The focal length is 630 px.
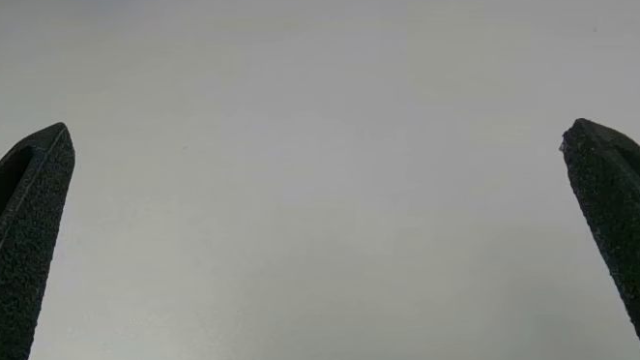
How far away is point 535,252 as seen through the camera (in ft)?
0.856

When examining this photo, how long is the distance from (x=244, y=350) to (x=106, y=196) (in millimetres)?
115

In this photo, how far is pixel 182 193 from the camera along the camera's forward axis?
300 millimetres

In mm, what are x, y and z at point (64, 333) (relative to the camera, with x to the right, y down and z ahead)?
(-104, 62, 248)

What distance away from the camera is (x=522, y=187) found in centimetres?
28.7

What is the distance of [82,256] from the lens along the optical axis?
276mm

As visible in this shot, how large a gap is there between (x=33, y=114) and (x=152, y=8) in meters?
0.127

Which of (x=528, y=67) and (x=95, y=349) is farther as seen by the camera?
(x=528, y=67)

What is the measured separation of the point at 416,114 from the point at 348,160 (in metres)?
0.048

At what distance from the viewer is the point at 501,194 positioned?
0.285 meters

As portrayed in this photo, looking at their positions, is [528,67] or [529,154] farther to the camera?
[528,67]

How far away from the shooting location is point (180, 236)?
0.280 metres

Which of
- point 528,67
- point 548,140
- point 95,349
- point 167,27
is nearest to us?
point 95,349

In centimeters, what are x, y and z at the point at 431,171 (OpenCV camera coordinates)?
(5.2, -0.4, 29.8)

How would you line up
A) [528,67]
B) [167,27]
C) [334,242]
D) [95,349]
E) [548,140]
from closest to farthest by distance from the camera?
1. [95,349]
2. [334,242]
3. [548,140]
4. [528,67]
5. [167,27]

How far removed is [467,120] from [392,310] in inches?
4.77

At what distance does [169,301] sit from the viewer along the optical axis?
0.255 m

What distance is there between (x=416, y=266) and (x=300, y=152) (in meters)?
0.088

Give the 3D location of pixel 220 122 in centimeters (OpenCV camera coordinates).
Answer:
(-5.5, -3.1, 33.7)

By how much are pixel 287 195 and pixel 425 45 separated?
14.1 cm

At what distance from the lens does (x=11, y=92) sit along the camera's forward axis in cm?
37.4

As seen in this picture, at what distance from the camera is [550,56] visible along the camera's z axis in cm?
35.6

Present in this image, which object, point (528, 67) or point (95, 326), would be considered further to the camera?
point (528, 67)
